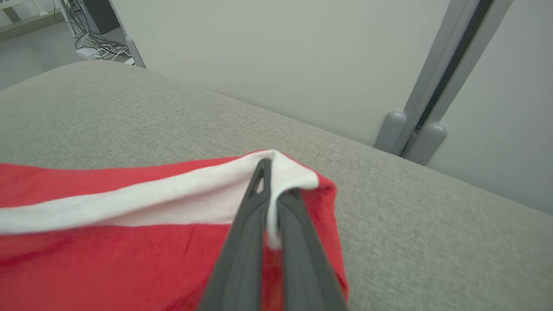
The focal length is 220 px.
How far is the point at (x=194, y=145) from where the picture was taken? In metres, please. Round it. 0.21 m
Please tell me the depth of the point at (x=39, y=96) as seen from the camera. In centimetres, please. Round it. 29 cm
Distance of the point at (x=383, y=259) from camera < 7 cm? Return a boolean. False
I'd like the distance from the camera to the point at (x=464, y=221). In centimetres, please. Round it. 15 cm
